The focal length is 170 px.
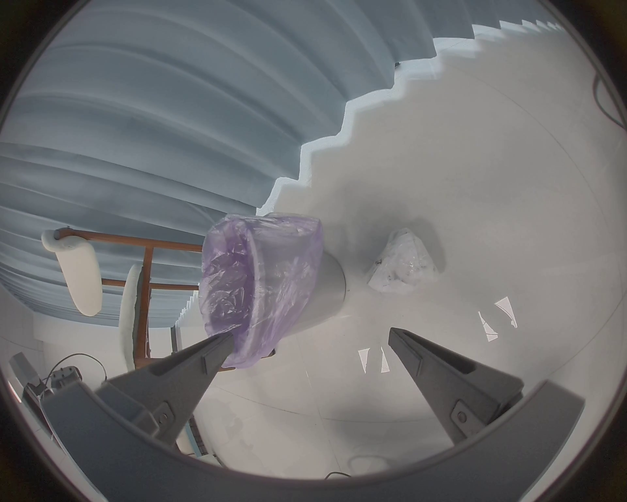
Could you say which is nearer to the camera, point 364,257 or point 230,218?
point 230,218

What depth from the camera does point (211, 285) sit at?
30.1 cm

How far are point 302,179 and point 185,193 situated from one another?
0.39 meters

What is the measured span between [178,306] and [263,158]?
1.89 metres

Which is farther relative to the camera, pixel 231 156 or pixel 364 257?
pixel 231 156

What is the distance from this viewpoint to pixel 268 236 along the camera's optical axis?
0.22m

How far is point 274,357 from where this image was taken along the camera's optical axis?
0.52 metres

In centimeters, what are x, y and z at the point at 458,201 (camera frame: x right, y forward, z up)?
(27.2, 24.4, 9.3)

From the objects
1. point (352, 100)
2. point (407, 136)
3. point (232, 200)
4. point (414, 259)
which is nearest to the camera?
point (414, 259)

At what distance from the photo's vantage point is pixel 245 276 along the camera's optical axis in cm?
30.5

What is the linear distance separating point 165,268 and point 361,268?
108.9 centimetres

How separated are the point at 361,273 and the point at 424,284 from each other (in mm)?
132

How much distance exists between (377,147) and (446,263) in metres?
0.32

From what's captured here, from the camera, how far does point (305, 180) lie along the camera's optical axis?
533 mm

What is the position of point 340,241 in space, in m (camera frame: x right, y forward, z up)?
(0.068, 0.412, 0.025)

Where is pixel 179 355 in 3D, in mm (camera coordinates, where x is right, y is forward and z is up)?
(-57, 54, -45)

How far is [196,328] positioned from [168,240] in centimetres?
107.9

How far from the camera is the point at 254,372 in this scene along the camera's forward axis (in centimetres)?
58.6

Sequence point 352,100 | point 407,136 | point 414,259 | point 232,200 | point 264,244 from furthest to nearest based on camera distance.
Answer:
1. point 232,200
2. point 352,100
3. point 407,136
4. point 414,259
5. point 264,244

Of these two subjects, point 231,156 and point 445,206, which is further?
point 231,156

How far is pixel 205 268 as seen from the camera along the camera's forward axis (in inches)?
12.26

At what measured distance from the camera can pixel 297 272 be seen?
0.640 ft

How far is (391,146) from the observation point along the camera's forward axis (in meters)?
0.34
